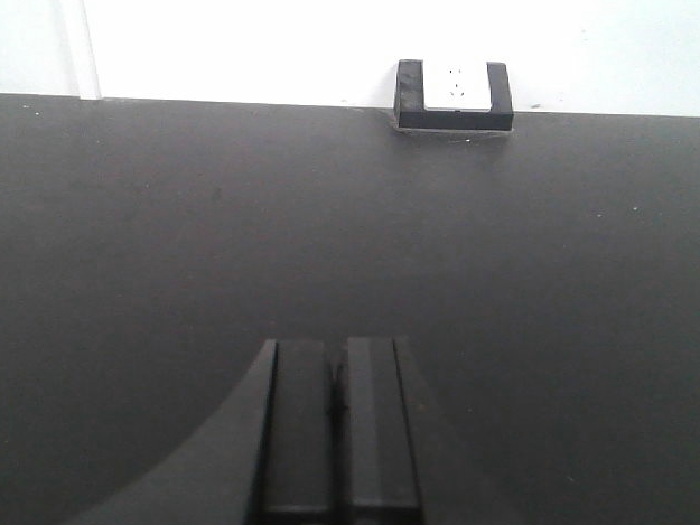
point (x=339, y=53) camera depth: 0.748m.
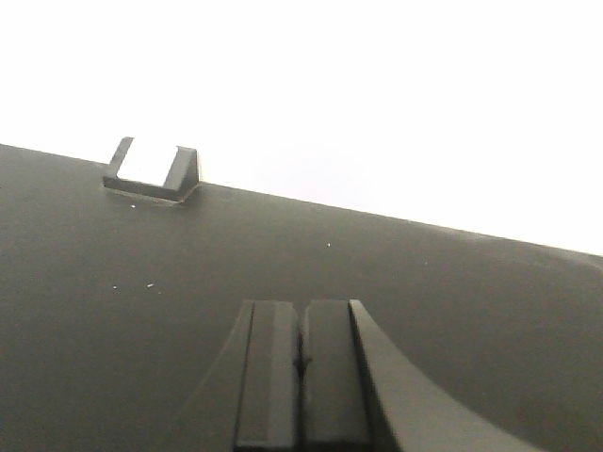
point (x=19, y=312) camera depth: 0.569m.
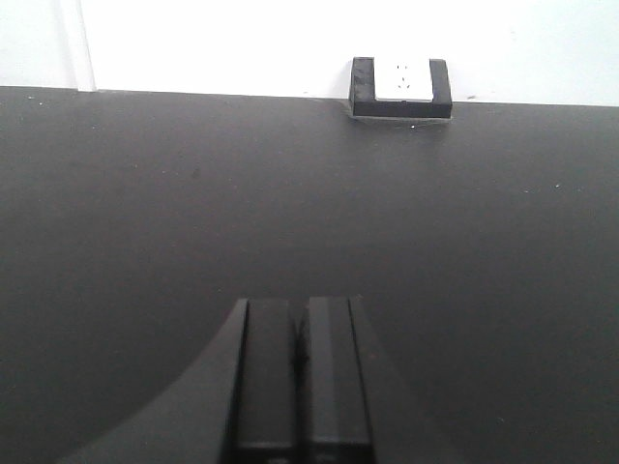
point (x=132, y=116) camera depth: 0.689m.
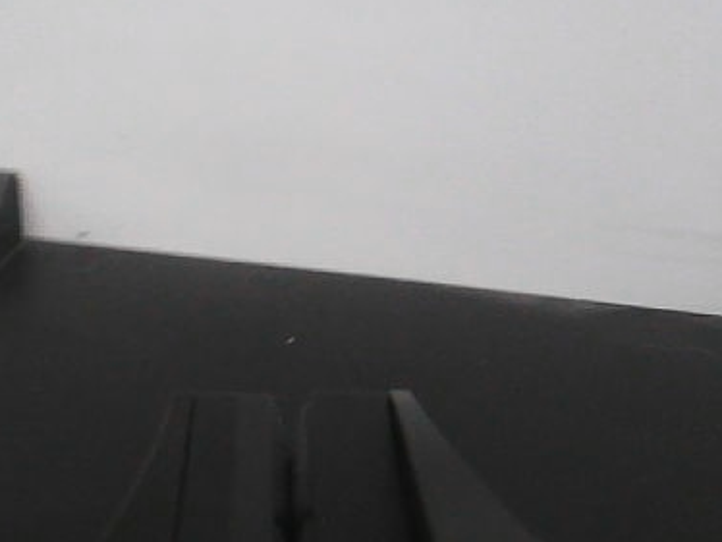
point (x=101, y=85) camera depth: 0.822m.
